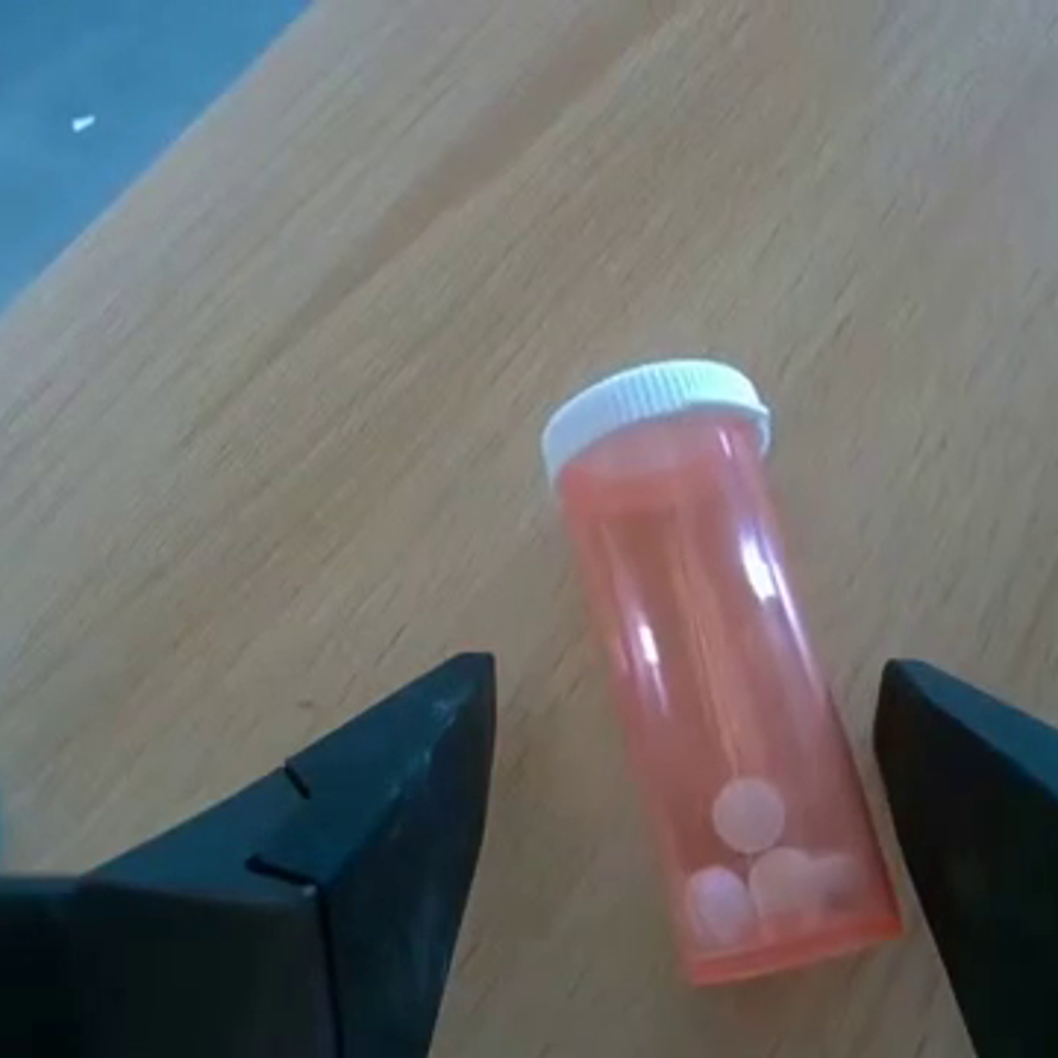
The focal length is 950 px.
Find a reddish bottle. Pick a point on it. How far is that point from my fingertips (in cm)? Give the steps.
Where the fingertips would meet: at (692, 705), depth ~ 11.0 cm
Reddish bottle: at (721, 715), depth ~ 10.8 cm
Ahead = object depth - fingertip depth = 10.8 - 11.0 = -0.2 cm
Right of the fingertips ~ 0.3 cm
Down from the fingertips ~ 0.1 cm
Straight-line distance = sqrt(ahead**2 + right**2 + down**2) = sqrt((-0.2)**2 + 0.3**2 + 0.1**2) = 0.4 cm
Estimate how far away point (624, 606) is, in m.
0.12
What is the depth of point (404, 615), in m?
0.13
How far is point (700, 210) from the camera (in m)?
0.15
